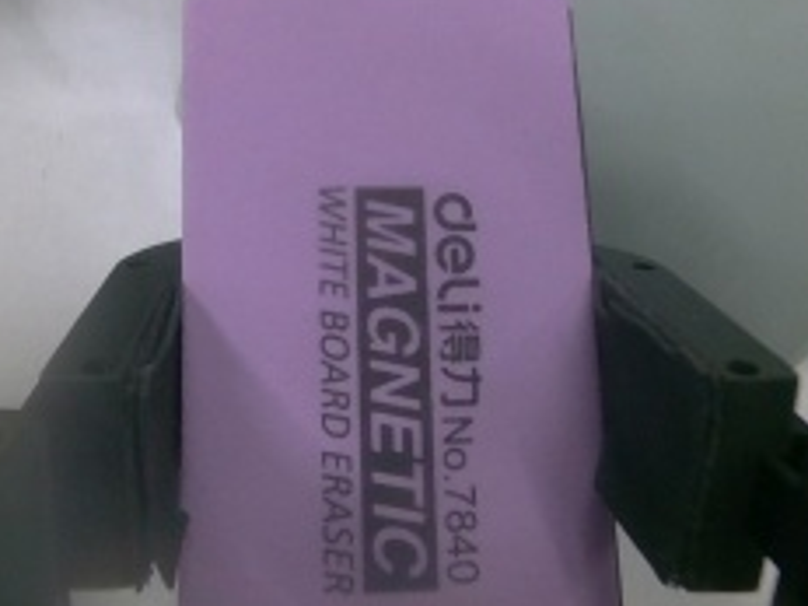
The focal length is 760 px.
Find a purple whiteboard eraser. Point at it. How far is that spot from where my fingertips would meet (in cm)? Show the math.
Where the fingertips would meet: pixel (373, 296), depth ≈ 11.2 cm
Purple whiteboard eraser: pixel (400, 534), depth ≈ 8.4 cm
Ahead = object depth − fingertip depth = 8.4 − 11.2 = -2.8 cm
Right of the fingertips ≈ 0.1 cm
Down from the fingertips ≈ 2.5 cm
Straight-line distance = √(ahead² + right² + down²) = √((-2.8)² + 0.1² + 2.5²) = 3.8 cm
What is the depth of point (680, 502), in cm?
7.3
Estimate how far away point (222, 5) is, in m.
0.092
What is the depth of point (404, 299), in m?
0.087
